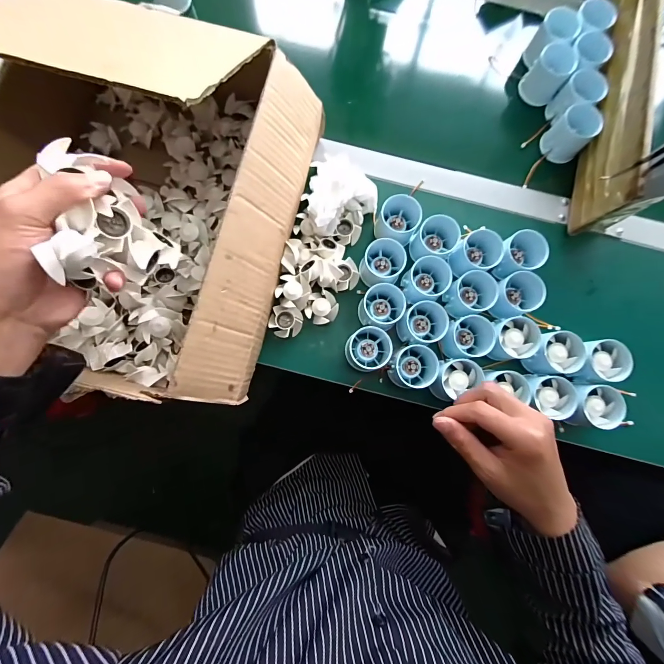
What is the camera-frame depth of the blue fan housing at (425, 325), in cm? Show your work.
Edge pixels: (396, 324), (449, 324)
Real size across the line of sight ≈ 6.8 cm
Size in pixels = 449 - 396 = 53 px
Focal length ≈ 330 px
Depth = focal length * real size / size in pixels = 330 * 6.8 / 53 = 42.3 cm
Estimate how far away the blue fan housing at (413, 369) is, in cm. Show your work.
Edge pixels: (387, 368), (439, 368)
Real size across the line of sight ≈ 6.4 cm
Size in pixels = 439 - 387 = 52 px
Depth = focal length * real size / size in pixels = 330 * 6.4 / 52 = 40.6 cm
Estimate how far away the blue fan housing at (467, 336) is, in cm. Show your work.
Edge pixels: (438, 343), (495, 342)
Real size across the line of sight ≈ 7.2 cm
Size in pixels = sqrt((495 - 438)^2 + (343 - 342)^2) = 57 px
Depth = focal length * real size / size in pixels = 330 * 7.2 / 57 = 41.7 cm
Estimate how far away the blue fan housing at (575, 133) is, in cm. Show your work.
Edge pixels: (545, 159), (598, 108)
Real size across the line of sight ≈ 10.3 cm
Size in pixels = sqrt((598 - 545)^2 + (159 - 108)^2) = 74 px
Depth = focal length * real size / size in pixels = 330 * 10.3 / 74 = 45.9 cm
